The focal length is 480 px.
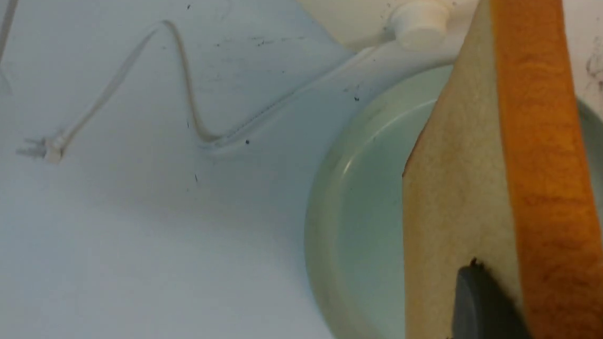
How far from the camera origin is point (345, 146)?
0.32 metres

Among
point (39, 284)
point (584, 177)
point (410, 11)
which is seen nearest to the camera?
point (584, 177)

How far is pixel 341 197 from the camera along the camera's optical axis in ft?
1.02

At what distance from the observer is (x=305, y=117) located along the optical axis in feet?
1.17

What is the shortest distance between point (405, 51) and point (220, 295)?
0.728 ft

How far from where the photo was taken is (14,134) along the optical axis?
67.8 centimetres

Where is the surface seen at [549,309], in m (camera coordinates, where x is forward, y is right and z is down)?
(0.078, 0.041, 0.023)

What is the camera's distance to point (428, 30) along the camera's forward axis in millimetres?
285

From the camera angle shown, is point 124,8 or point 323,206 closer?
point 323,206

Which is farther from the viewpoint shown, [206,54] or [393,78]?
[206,54]

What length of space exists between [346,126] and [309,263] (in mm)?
95

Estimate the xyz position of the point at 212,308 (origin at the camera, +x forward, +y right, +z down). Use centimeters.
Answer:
(36.7, -6.8, 10.6)

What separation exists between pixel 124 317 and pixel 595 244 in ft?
1.41

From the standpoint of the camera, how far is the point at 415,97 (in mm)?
294

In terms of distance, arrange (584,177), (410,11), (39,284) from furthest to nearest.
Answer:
(39,284)
(410,11)
(584,177)

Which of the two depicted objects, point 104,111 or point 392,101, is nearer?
point 392,101

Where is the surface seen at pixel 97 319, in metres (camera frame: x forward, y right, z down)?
(0.458, -0.191, 0.141)

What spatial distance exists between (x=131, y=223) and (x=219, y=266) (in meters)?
0.14

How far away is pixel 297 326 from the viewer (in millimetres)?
312

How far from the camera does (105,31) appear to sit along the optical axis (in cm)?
59.8

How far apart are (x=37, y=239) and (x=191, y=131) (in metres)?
0.26

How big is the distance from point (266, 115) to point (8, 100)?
1.712ft

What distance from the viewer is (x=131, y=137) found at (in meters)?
0.51
